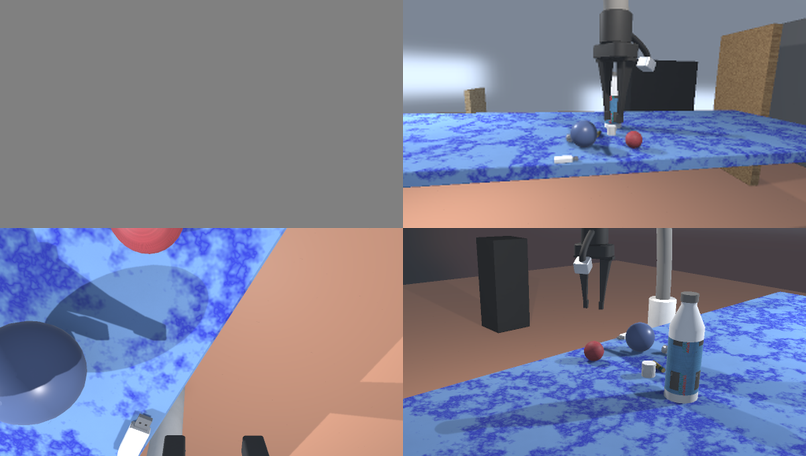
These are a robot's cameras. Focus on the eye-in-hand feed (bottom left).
Q1. camera distance: the plug seen at (135, 438) less than point (176, 303)? Write 1 for yes and 0 for no.
A1. 0

Q2. i need the depth for point (354, 423)
Roughly is fine. Reply in plain English.
A2. The estimated depth of point (354, 423) from the camera is 111 centimetres.

Q3. In three-dimensional space, how far apart are the plug seen at (135, 438) and point (354, 423)? Roughly is fine. Reply in plain English.
A3. Measured in 3D, the distance from the plug seen at (135, 438) to point (354, 423) is 113 centimetres.

Q4. I need to know which is nearer the camera, point (318, 283) or point (214, 433). Reply in plain English.
A4. Depth-wise, of point (318, 283) and point (214, 433), the nearer is point (318, 283).

Q5. need distance point (214, 433) to point (170, 388)
Roughly is fine. Reply in plain English.
A5. Point (214, 433) and point (170, 388) sit about 96 centimetres from each other.

Q6. Point (399, 384) vs point (170, 388), which is nearer the lens? Reply in plain English.
A6. Of point (170, 388) and point (399, 384), the one nearer the lens is point (170, 388).

Q7. How far would I have to move to get from point (50, 351) to point (399, 384) in a straight line? Roughly is fine. Reply in plain English.
A7. Going straight from point (50, 351) to point (399, 384) covers 122 centimetres.

Q8. Does point (50, 351) fall at a range of less than 30 centimetres from the camera? Write 1 for yes and 0 for no.
A8. 1

